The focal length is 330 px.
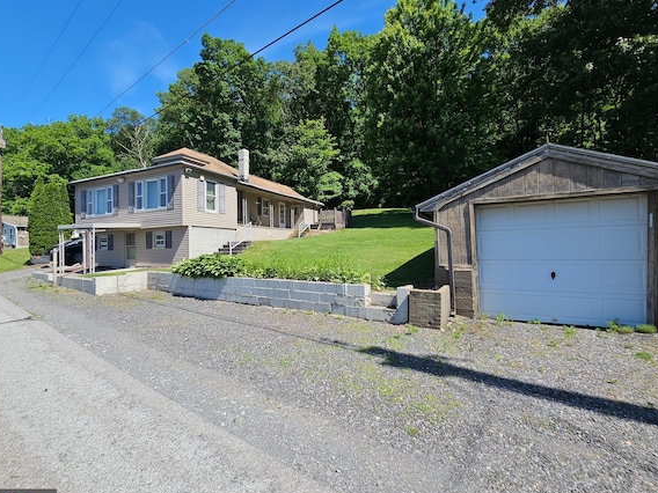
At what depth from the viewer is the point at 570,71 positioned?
530 inches

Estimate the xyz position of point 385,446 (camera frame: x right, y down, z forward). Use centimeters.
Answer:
(48, 167, 280)

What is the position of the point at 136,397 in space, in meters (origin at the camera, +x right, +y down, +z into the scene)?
(-2.14, 1.68, 3.77)

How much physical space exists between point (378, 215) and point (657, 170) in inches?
881

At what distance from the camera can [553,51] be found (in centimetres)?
1454

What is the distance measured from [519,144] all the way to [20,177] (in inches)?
1766

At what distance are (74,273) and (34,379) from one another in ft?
45.8

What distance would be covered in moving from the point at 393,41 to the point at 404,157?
7753mm

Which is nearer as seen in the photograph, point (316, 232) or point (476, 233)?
point (476, 233)

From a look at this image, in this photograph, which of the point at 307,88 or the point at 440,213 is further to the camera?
the point at 307,88

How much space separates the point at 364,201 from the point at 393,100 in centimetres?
1294

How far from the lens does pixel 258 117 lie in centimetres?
3047

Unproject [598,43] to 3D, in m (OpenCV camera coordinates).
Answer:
(11.20, -8.45, 13.28)

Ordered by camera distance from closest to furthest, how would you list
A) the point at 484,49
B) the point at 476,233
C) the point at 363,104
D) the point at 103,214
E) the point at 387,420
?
the point at 387,420 → the point at 476,233 → the point at 103,214 → the point at 484,49 → the point at 363,104

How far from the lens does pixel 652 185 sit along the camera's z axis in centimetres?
532

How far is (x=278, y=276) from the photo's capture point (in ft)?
28.2

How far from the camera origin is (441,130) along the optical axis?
19975mm

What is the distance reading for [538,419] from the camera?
123 inches

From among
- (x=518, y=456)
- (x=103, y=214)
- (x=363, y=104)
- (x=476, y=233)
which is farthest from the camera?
(x=363, y=104)

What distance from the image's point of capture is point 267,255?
43.6 ft

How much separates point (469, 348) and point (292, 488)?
3676mm

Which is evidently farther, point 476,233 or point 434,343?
point 476,233

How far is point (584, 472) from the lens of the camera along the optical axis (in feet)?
7.93
